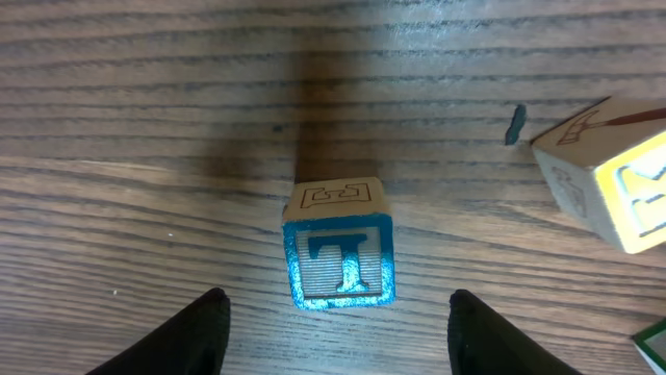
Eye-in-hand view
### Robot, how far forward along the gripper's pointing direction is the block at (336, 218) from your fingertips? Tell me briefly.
About 0.7 centimeters, forward only.

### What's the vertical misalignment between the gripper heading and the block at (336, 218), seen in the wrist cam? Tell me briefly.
A correction of 2.5 centimeters up.

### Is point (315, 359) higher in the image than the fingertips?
No.

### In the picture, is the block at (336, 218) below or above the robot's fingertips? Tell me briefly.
In the picture, the block at (336, 218) is above the robot's fingertips.

